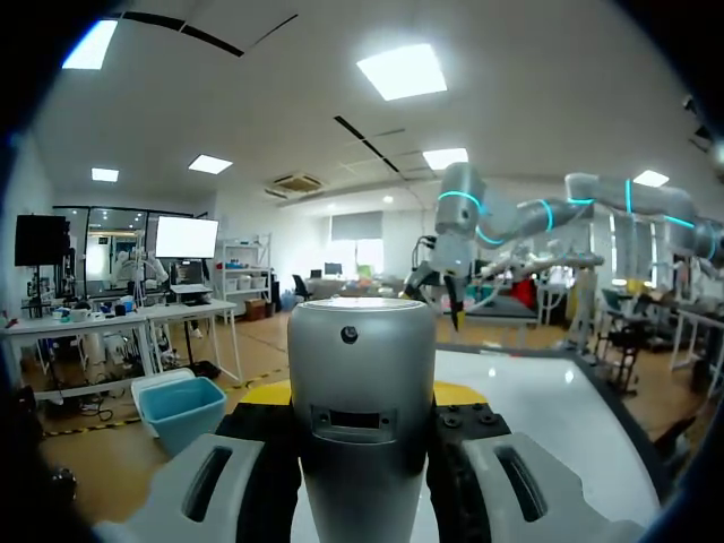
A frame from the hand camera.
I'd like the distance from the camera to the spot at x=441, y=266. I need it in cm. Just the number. 46.2
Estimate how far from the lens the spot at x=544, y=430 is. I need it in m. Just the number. 0.285
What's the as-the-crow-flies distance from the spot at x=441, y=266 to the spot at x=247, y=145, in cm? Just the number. 316.7
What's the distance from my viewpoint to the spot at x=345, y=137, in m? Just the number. 2.555
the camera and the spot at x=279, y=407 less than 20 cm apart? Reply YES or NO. YES.
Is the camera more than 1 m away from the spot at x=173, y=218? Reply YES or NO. YES.
